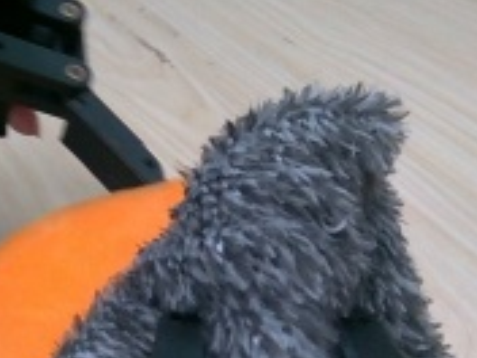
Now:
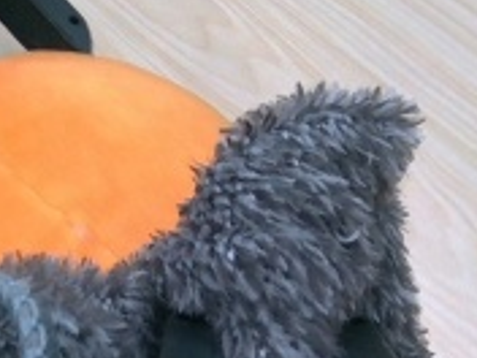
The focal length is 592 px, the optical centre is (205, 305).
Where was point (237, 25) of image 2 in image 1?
hidden
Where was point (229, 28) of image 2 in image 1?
hidden
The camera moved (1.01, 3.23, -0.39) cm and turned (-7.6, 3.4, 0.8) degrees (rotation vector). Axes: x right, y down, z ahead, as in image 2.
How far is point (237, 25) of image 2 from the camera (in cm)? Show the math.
Match in image 1: hidden, so can't triangulate
Estimated depth ~ 30.2 cm
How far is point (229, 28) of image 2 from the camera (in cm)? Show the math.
Match in image 1: hidden, so can't triangulate
Estimated depth ~ 30.0 cm
